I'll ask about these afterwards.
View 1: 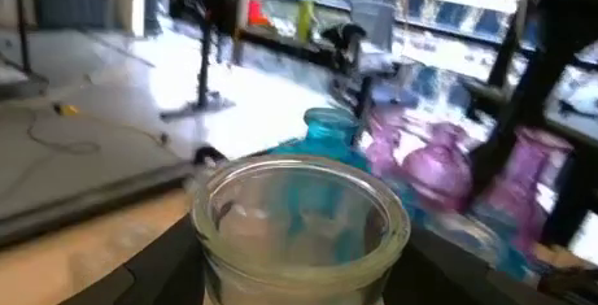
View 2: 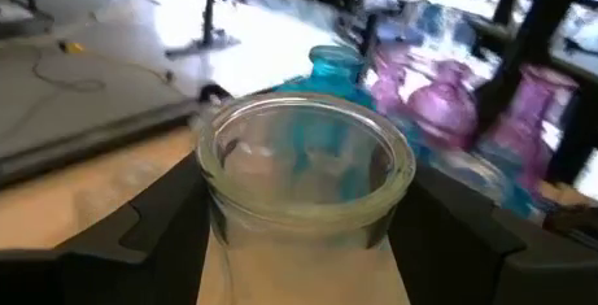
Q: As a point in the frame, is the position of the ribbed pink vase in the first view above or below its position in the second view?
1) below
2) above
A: 1)
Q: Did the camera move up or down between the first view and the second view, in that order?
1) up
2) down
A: 2)
